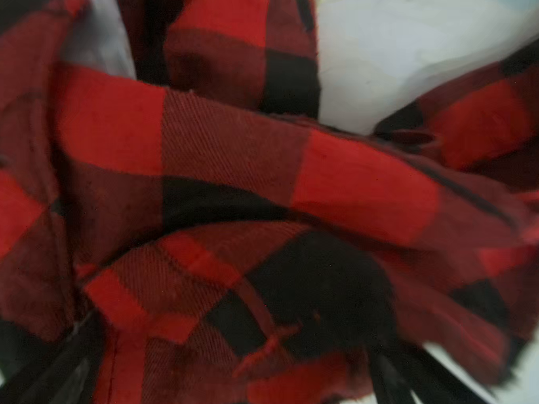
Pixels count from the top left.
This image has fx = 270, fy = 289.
Operator: Which way is the red-and-black checked fabric shirt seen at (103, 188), left or right of the gripper jaws?
Robot: Confirmed: left.
